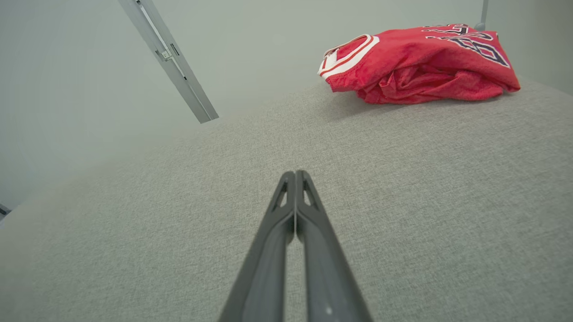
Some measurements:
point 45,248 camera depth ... 0.305 m
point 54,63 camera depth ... 0.643 m
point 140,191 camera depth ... 0.322 m
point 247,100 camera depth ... 0.786 m
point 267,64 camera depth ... 0.723 m
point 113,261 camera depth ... 0.238 m
